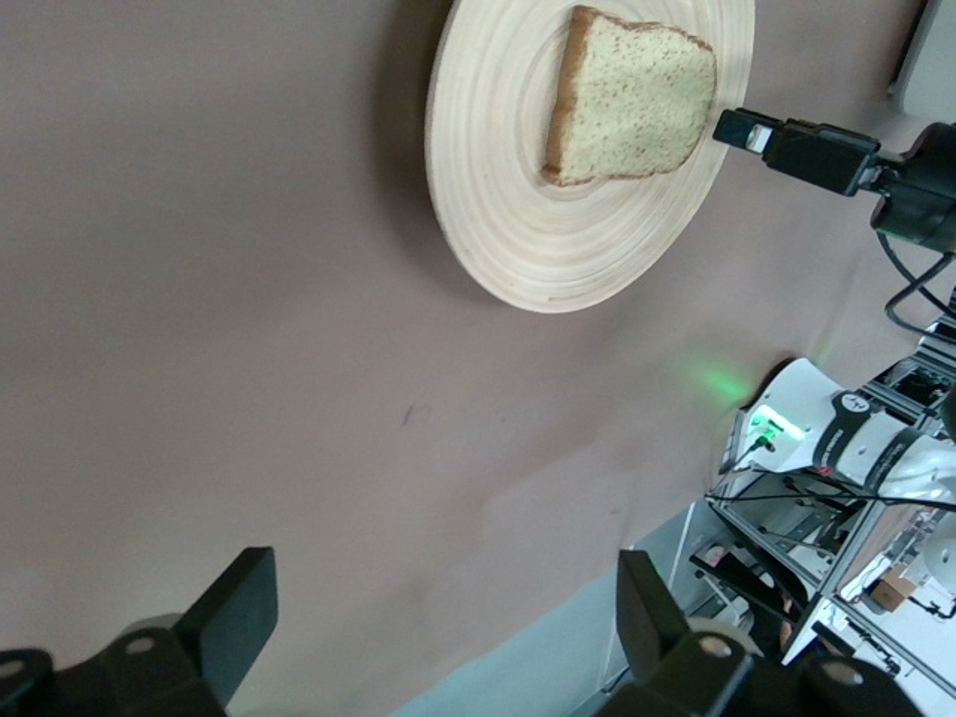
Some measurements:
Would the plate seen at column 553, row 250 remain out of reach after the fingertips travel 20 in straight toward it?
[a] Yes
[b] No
b
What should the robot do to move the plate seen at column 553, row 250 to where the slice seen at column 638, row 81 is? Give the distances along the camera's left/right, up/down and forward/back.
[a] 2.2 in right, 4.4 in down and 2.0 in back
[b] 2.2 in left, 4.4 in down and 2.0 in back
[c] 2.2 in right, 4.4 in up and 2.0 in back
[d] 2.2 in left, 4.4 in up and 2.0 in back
c
